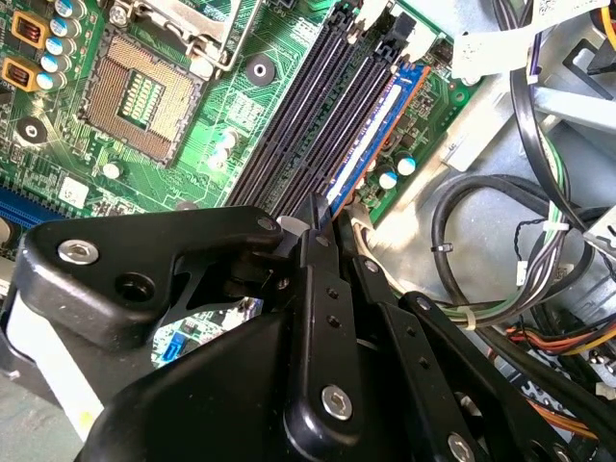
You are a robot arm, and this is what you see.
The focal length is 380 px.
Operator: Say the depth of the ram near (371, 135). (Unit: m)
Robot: 0.15
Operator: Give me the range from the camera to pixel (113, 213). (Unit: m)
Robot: 0.18
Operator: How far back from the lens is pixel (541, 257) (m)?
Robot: 0.15
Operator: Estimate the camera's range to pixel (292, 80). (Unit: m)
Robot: 0.15
